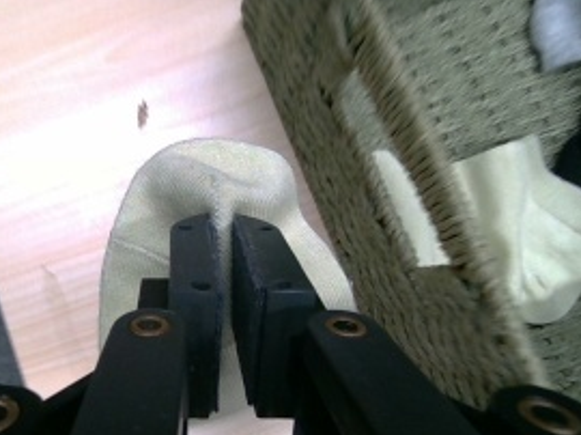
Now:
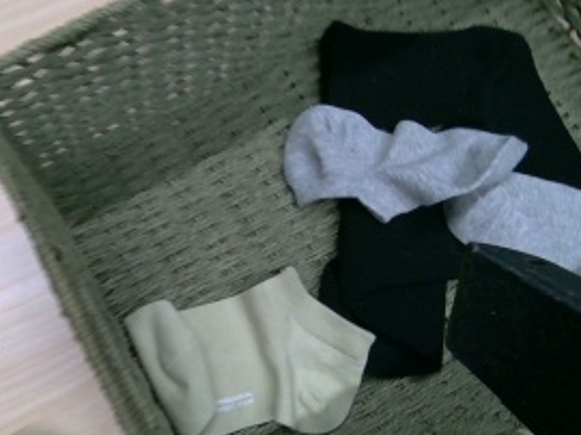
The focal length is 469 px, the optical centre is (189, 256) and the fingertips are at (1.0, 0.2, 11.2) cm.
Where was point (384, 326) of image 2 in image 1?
out of view
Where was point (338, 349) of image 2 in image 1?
[580, 233]
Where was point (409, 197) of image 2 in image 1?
out of view
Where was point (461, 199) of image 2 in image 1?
out of view
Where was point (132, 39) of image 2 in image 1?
out of view
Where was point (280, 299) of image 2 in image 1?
[521, 168]
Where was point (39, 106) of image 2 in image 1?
out of view
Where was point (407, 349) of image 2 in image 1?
out of view
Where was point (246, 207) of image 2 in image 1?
[477, 67]
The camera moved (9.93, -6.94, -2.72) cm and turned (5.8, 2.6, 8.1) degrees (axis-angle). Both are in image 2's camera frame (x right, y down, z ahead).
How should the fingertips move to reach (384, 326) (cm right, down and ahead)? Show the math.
Match in image 1: out of view, so can't triangulate
Depth ≈ 27.7 cm
Right of the camera = (x - centre x) × depth / focal length = (384 - 189) × 27.7 / 469 = 11.5 cm
Down from the camera = (y - centre y) × depth / focal length = (326 - 256) × 27.7 / 469 = 4.1 cm
From the fingertips = (right, down, depth) - fingertips = (11.5, 4.1, 27.7) - (1.0, 0.2, 11.2) = (10.5, 3.9, 16.5) cm
Between the fingers? no
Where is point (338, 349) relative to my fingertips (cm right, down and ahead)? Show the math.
Match in image 1: (580, 233)
Lens distortion: small
Corrected for the turn = (580, 233) rotated by (-5.8, -2.6, -8.1) degrees = (540, 229)
Disparity in x = 540 - 338 = 202 px
Pixels from centre = 540 - 189 = 351 px
Depth = (focal length × move right - pixels from centre × move ahead) / disparity = (469 × 9.93 - 351 × (-2.72)) / 202 = (4657.17 - (-954.72)) / 202 = 5611.89 / 202 = 27.8 cm
Right of the camera = (x - centre x) × depth / focal length = (338 - 189) × 27.8 / 469 = 8.8 cm
Down from the camera = (y - centre y) × depth / focal length = (349 - 256) × 27.8 / 469 = 5.5 cm
From the fingertips = (right, down, depth) - fingertips = (8.8, 5.5, 27.8) - (1.0, 0.2, 11.2) = (7.8, 5.3, 16.6) cm
Between the fingers? no
